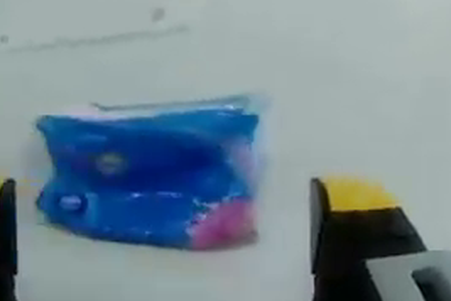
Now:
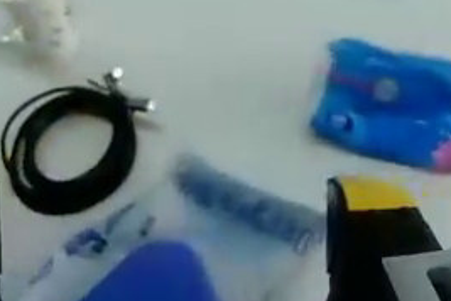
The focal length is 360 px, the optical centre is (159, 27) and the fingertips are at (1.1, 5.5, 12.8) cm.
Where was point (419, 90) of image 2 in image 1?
[161, 154]
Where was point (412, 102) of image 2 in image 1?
[155, 169]
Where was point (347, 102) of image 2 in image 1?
[78, 180]
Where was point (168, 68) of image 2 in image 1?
out of view
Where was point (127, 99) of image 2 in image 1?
out of view
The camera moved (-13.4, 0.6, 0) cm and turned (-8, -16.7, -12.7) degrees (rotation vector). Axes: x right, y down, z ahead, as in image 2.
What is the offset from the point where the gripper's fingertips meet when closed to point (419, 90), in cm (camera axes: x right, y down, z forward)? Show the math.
In image 1: (161, 154)
Lens distortion: too large to triangulate
Estimated depth ≈ 19.3 cm
Right of the camera ≈ 17.5 cm
Down from the camera ≈ 4.2 cm
From the fingertips = (right, down, depth) − fingertips = (17.5, 4.2, 19.3) − (1.1, 5.5, 12.8) = (16.4, -1.3, 6.5) cm
If I closed now, would that point be between the fingertips? no
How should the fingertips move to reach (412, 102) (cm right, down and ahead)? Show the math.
In image 1: (155, 169)
Lens distortion: too large to triangulate
Estimated depth ≈ 19.5 cm
Right of the camera ≈ 17.1 cm
Down from the camera ≈ 5.0 cm
From the fingertips = (right, down, depth) − fingertips = (17.1, 5.0, 19.5) − (1.1, 5.5, 12.8) = (16.0, -0.5, 6.7) cm
If I closed now, would that point be between the fingertips? no
